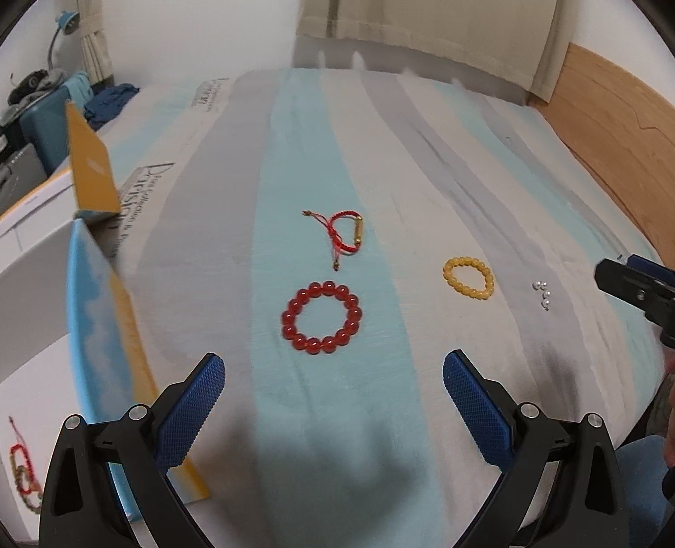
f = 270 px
How distant is the spot at pixel <329, 492> from the spot at pixel <363, 364>, in inches? Round it. Digits only.
Answer:
5
Which is closer: the spot at pixel <153, 81>, the spot at pixel <285, 394>?
Answer:
spot at pixel <285, 394>
Report the depth value at the spot at pixel <459, 261>. Measure in inches. Round it. Digits only.
Answer:
12
